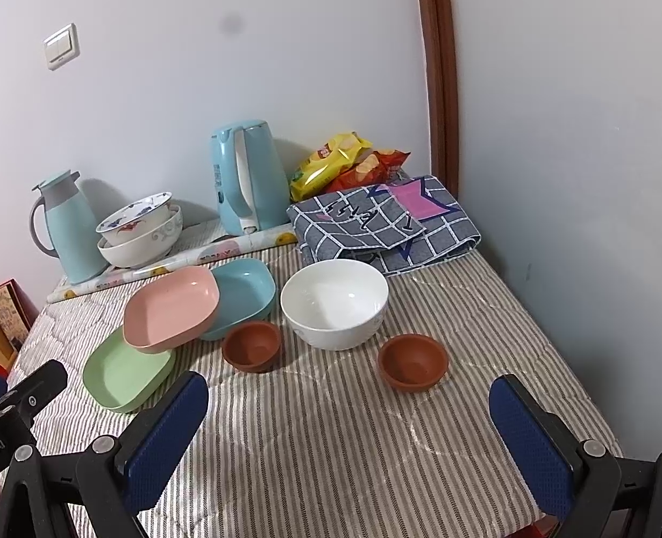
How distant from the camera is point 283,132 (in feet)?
2.17

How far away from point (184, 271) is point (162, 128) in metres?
0.37

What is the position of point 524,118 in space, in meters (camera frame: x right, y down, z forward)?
(0.309, -0.248, 0.431)

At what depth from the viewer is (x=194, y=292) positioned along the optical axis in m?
0.44

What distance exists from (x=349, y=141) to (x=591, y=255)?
1.529 ft

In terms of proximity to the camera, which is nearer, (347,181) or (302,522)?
(302,522)

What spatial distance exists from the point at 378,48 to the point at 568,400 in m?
0.71

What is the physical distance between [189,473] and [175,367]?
0.15 metres

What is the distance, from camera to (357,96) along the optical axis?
0.65 m

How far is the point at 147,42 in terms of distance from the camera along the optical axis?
49.0cm

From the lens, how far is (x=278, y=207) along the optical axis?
0.60 metres

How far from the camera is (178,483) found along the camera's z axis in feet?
0.84

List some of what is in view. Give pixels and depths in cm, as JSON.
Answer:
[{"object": "brown bowls", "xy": [252, 343], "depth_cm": 38.5}, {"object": "white bowl", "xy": [334, 302], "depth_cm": 41.0}]

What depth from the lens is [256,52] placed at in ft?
1.83

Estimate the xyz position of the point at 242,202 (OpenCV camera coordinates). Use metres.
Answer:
(-0.145, -0.108, 0.520)

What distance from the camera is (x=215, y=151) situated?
1.782ft

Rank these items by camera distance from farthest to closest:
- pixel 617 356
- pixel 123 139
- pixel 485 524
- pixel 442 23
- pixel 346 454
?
pixel 123 139 → pixel 442 23 → pixel 617 356 → pixel 346 454 → pixel 485 524
